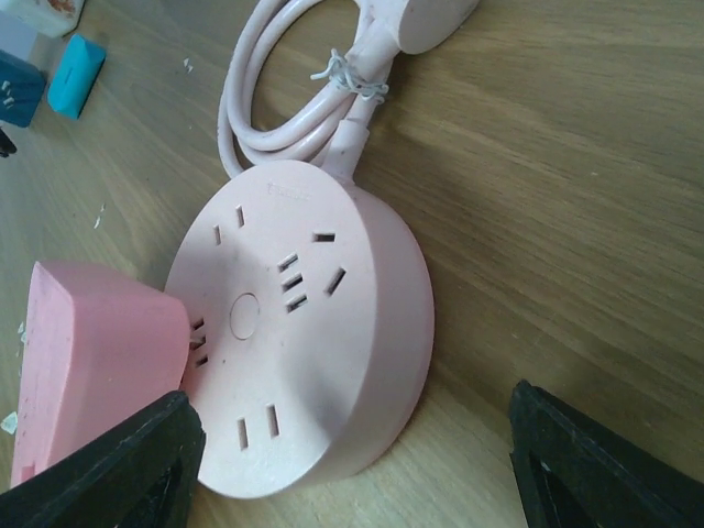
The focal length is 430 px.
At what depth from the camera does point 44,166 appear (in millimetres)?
403

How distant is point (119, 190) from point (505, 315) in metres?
0.265

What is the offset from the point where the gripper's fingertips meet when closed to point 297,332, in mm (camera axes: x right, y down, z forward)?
(-15, -15, 18)

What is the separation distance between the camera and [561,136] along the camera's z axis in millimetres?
112

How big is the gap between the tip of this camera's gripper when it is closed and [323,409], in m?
0.011

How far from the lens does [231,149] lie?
20.1 cm

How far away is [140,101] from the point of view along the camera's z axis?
0.954ft

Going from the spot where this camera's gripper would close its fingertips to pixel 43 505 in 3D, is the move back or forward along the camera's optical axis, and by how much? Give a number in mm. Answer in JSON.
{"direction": "back", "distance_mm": 44}

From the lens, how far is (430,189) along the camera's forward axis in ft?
0.439

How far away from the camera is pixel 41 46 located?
519mm

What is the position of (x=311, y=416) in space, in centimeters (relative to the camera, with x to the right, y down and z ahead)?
(-1.0, 3.7, 10.5)

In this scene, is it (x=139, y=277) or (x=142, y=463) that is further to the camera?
(x=139, y=277)

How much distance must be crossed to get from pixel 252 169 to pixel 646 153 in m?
0.111

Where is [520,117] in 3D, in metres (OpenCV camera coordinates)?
(0.047, -0.042, 0.121)

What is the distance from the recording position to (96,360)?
11.2 centimetres

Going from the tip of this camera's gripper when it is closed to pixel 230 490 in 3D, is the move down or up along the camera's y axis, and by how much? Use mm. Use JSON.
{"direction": "down", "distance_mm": 28}

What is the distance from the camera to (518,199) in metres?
0.116

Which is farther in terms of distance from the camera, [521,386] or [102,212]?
[102,212]

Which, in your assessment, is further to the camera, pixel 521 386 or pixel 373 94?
pixel 373 94

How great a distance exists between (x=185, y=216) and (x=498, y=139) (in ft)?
0.533

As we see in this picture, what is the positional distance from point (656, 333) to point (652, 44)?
0.070 metres

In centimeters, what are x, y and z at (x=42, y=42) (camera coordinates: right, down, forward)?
(-37.9, -27.2, 51.9)

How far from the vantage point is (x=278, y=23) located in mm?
198

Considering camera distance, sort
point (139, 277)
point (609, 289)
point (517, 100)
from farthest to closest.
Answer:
point (139, 277)
point (517, 100)
point (609, 289)

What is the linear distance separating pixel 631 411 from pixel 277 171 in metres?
0.111

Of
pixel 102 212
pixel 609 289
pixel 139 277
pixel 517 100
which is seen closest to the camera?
pixel 609 289

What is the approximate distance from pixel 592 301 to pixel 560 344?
0.012m
